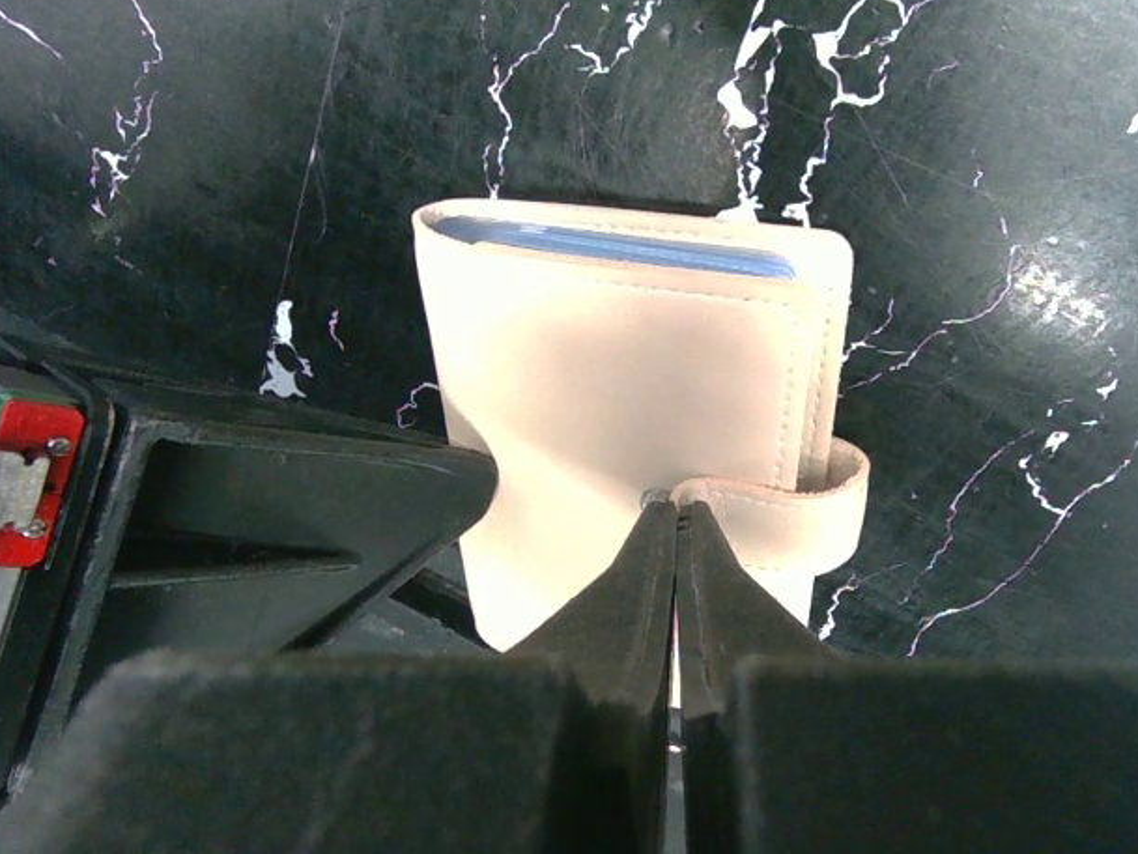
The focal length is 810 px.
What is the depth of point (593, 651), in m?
0.080
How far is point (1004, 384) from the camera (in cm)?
14.9
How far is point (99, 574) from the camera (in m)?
0.102
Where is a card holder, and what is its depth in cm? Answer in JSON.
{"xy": [638, 363], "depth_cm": 14.6}
